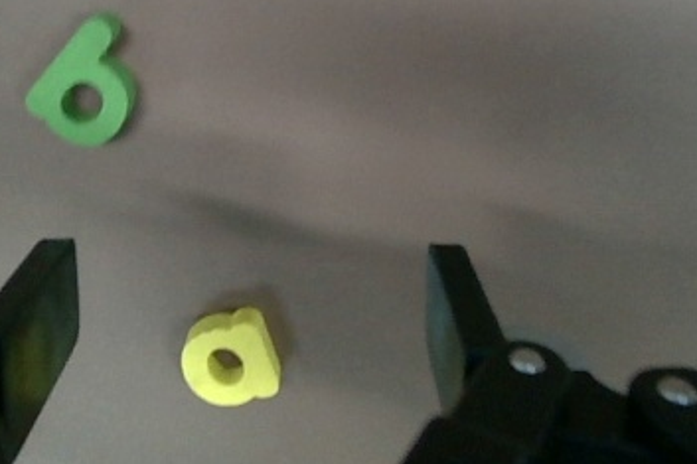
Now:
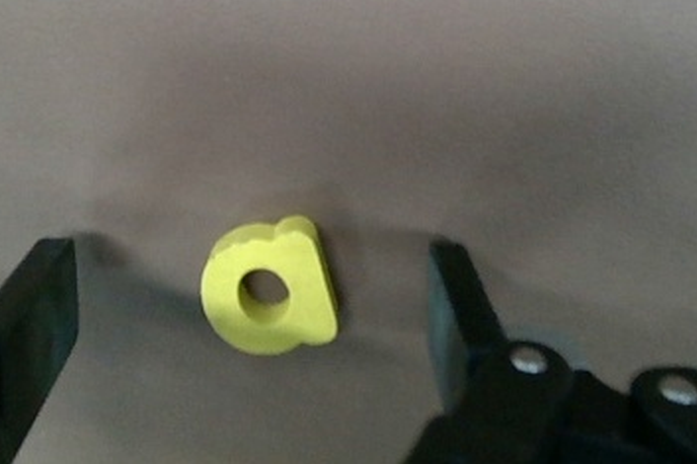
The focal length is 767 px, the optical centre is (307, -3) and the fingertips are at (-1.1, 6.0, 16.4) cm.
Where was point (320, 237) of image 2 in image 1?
[266, 321]
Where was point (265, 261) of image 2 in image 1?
[225, 343]
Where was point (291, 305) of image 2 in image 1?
[245, 371]
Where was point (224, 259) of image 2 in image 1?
[195, 343]
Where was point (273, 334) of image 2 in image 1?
[234, 392]
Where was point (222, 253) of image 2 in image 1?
[194, 339]
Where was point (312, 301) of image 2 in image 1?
[260, 368]
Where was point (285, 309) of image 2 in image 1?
[241, 374]
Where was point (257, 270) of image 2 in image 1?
[219, 349]
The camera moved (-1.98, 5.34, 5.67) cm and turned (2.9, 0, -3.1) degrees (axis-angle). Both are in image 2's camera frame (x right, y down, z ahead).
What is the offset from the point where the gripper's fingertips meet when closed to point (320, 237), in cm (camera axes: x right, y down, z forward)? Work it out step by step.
In image 1: (266, 321)
Lens distortion: small
With the camera's turn undone = (266, 321) rotated by (-2.9, 0, 3.1) degrees = (246, 365)
Parallax in y = 365 − 237 = 128 px
Pixels from centre = 365 − (-3) = 368 px
Depth = (focal length × move down − pixels from centre × move ahead) ÷ parallax = (767 × 5.34 − 368 × 5.67) ÷ 128 = (4095.78 − 2086.56) ÷ 128 = 2009.22 ÷ 128 = 15.7 cm
Right of the camera = (x − centre x) × depth ÷ focal length = (320 − 307) × 15.7 ÷ 767 = 0.3 cm
Down from the camera = (y − centre y) × depth ÷ focal length = (237 − (-3)) × 15.7 ÷ 767 = 4.9 cm
Offset = (right, down, depth) − fingertips = (0.3, 4.9, 15.7) − (-1.1, 6.0, 16.4) = (1.4, -1.1, -0.7) cm
Between the fingers? maybe
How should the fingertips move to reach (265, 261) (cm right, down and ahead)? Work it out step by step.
In image 1: (225, 343)
Lens distortion: small
With the camera's turn undone = (225, 343) rotated by (-2.9, 0, 3.1) degrees = (203, 386)
Parallax in y = 386 − 261 = 125 px
Pixels from centre = 386 − (-3) = 389 px
Depth = (focal length × move down − pixels from centre × move ahead) ÷ parallax = (767 × 5.34 − 389 × 5.67) ÷ 125 = (4095.78 − 2205.63) ÷ 125 = 1890.15 ÷ 125 = 15.1 cm
Right of the camera = (x − centre x) × depth ÷ focal length = (265 − 307) × 15.1 ÷ 767 = -0.8 cm
Down from the camera = (y − centre y) × depth ÷ focal length = (261 − (-3)) × 15.1 ÷ 767 = 5.2 cm
Offset = (right, down, depth) − fingertips = (-0.8, 5.2, 15.1) − (-1.1, 6.0, 16.4) = (0.3, -0.8, -1.3) cm
Between the fingers? yes
